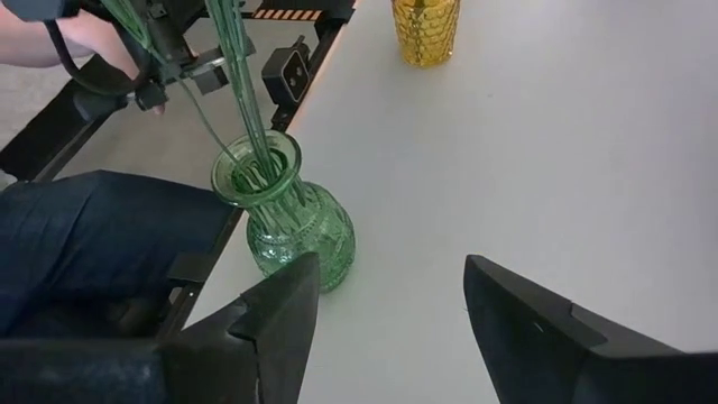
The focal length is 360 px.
claw tip to the green vase distance - 0.122 metres
